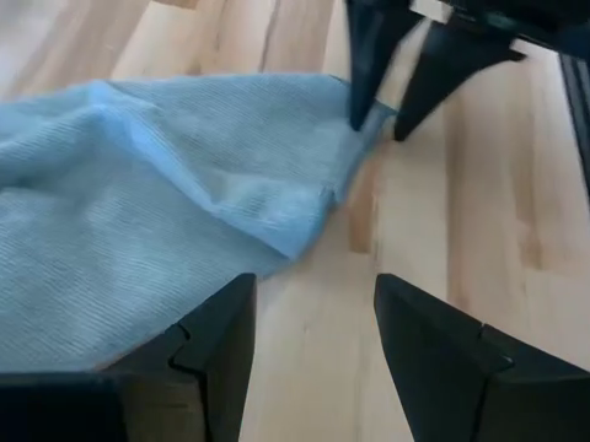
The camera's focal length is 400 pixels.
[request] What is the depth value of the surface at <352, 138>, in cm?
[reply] ~24.9 centimetres.
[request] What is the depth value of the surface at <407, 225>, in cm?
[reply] ~23.3 centimetres.
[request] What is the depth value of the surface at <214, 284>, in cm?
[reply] ~19.6 centimetres.
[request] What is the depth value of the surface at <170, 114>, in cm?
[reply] ~23.3 centimetres.
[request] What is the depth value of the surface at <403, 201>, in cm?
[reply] ~24.0 centimetres.
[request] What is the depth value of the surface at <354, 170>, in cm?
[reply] ~24.4 centimetres.
